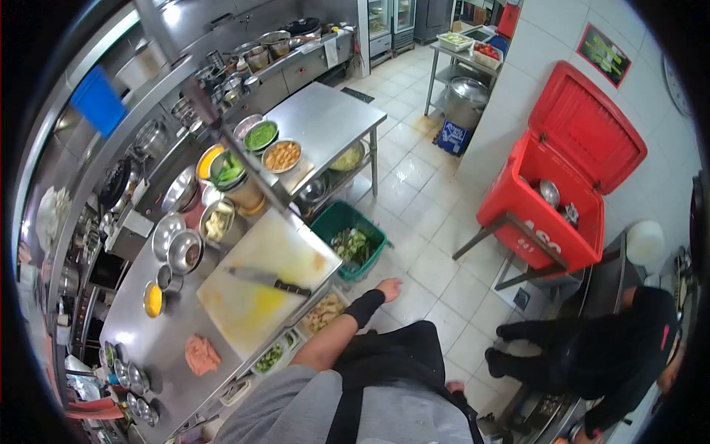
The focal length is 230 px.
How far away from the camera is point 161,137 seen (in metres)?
1.42

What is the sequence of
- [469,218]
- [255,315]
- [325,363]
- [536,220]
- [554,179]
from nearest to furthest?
[325,363], [255,315], [536,220], [554,179], [469,218]

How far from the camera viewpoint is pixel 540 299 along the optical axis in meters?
1.38

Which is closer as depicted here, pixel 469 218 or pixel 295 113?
pixel 295 113

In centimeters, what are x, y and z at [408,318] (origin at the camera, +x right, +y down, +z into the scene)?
(32.3, 61.9, 144.9)

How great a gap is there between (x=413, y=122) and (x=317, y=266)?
2049 millimetres

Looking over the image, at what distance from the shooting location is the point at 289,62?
1633mm

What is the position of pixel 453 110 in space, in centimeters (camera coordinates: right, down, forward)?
(76.3, -96.0, 157.8)

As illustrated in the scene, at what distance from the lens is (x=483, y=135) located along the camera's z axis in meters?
1.33

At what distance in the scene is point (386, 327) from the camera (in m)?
1.43

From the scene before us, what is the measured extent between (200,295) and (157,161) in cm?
139.7

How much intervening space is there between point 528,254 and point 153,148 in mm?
3024

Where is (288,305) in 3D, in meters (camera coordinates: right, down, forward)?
(-0.245, 0.263, 0.710)

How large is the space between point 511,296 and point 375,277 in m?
1.11

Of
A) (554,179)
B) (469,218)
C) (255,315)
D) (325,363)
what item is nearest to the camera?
(325,363)

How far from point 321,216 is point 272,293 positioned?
2.326 feet

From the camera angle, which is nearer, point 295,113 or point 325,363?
point 325,363

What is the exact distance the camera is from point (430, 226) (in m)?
1.73

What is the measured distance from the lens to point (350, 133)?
1.01 m

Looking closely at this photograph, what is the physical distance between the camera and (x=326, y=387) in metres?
0.26

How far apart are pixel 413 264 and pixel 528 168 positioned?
104.8 centimetres

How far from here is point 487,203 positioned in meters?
1.02
